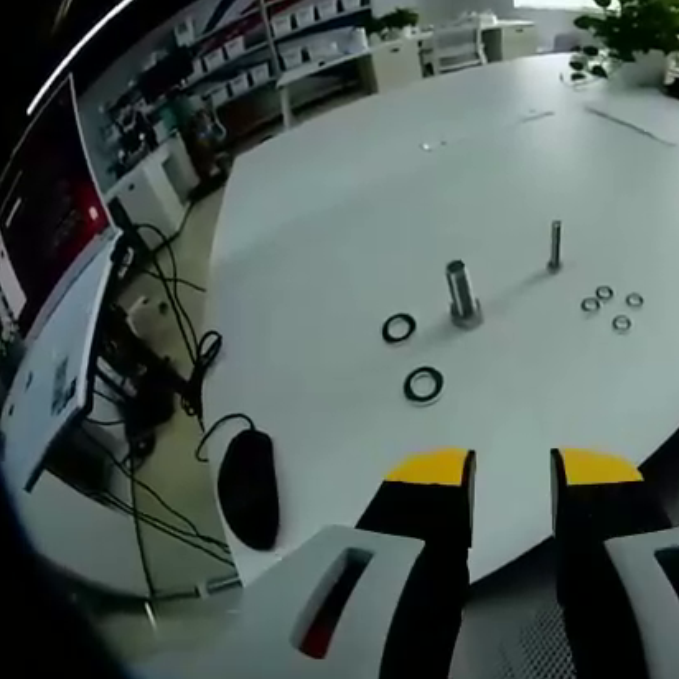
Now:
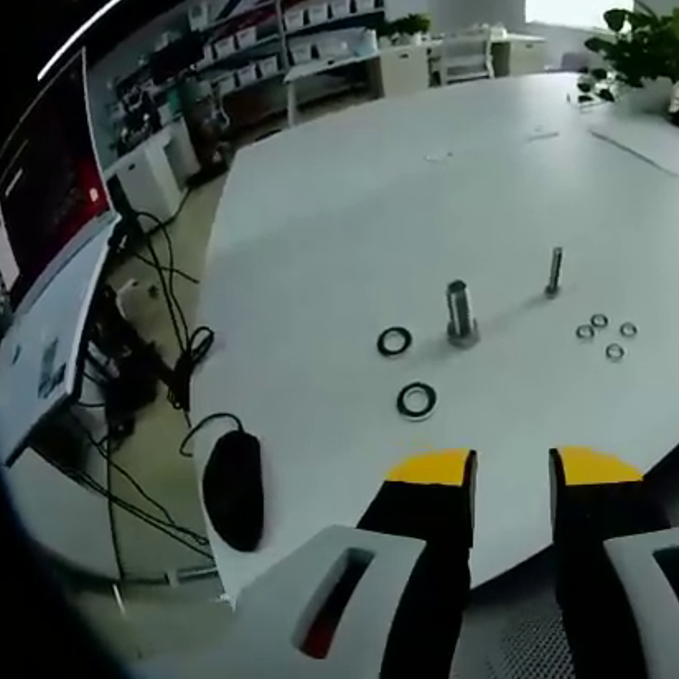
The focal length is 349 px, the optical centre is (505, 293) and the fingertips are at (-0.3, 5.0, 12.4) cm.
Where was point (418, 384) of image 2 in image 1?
[425, 368]
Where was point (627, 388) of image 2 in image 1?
[633, 361]
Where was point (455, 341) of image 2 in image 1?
[459, 323]
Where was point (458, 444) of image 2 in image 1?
[459, 440]
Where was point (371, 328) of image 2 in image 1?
[375, 317]
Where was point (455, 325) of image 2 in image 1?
[458, 306]
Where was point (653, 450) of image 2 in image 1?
[660, 429]
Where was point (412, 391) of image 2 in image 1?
[419, 376]
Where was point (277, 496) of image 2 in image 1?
[291, 493]
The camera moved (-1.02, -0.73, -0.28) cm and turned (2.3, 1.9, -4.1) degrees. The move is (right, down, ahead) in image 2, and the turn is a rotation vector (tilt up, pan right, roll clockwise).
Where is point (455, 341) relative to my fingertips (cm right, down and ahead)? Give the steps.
Same point in image 1: (459, 323)
Lens distortion: small
With the camera's turn undone = (459, 323) rotated by (-2.3, -1.9, 4.1) degrees = (444, 334)
Shift in x = 444 − 455 = -11 px
Pixels from centre = 444 − 505 = -61 px
Depth = (focal length × move right − pixels from centre × move ahead) ÷ shift = (349 × (-1.02) − (-61) × (-0.28)) ÷ (-11) = (-355.98 − 17.08) ÷ (-11) = -373.06 ÷ (-11) = 33.9 cm
Right of the camera = (x − centre x) × depth ÷ focal length = (455 − 505) × 33.9 ÷ 349 = -4.9 cm
Down from the camera = (y − centre y) × depth ÷ focal length = (341 − 293) × 33.9 ÷ 349 = 4.7 cm
Offset = (right, down, depth) − fingertips = (-4.9, 4.7, 33.9) − (-0.3, 5.0, 12.4) = (-4.6, -0.3, 21.5) cm
Would closing now pinch that exact spot? no
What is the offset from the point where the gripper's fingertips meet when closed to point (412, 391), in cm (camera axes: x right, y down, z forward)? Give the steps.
Same point in image 1: (419, 376)
Lens distortion: too large to triangulate
Depth by eye ≈ 30.1 cm
Right of the camera ≈ -8.4 cm
Down from the camera ≈ 8.9 cm
Offset = (right, down, depth) − fingertips = (-8.4, 8.9, 30.1) − (-0.3, 5.0, 12.4) = (-8.1, 3.9, 17.7) cm
Would closing now pinch that exact spot? no
